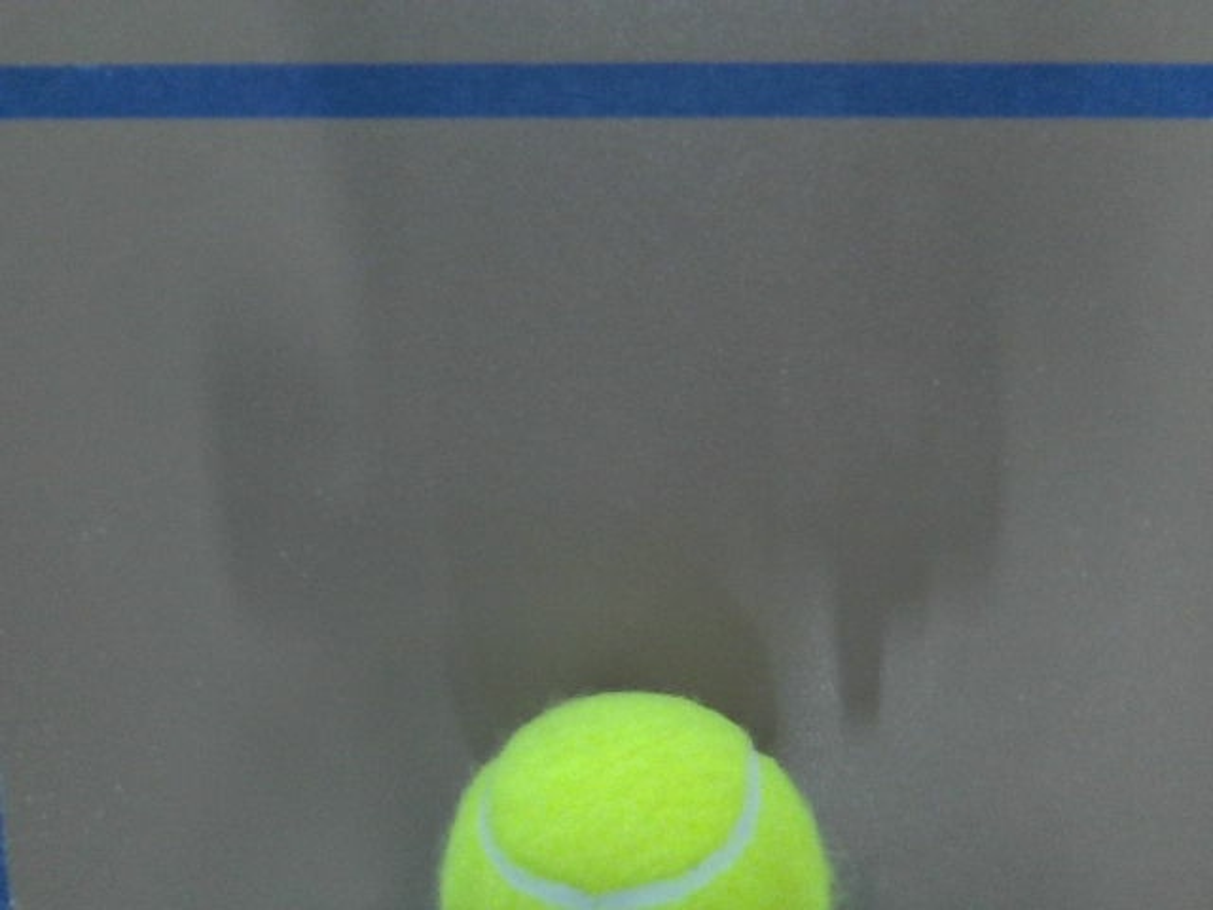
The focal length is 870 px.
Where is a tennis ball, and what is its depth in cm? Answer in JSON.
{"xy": [630, 800], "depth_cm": 14.5}
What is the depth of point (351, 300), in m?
0.182
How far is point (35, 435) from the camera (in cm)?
18.9
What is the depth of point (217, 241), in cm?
18.1
